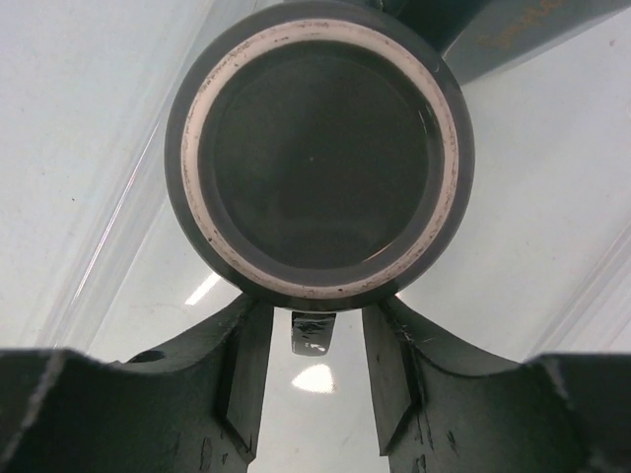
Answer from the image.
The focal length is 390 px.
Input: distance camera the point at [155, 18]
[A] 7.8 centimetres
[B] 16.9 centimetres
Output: B
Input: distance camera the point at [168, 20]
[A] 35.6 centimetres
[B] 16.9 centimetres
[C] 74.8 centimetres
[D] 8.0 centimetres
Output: B
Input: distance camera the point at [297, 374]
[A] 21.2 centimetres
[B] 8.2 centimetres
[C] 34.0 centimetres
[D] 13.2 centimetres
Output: A
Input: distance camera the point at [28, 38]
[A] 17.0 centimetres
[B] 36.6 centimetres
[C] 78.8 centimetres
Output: A
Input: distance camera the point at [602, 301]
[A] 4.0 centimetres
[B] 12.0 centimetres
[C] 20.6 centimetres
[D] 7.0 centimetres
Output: C
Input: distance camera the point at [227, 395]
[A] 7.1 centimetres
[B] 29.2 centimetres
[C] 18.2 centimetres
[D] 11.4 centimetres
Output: A
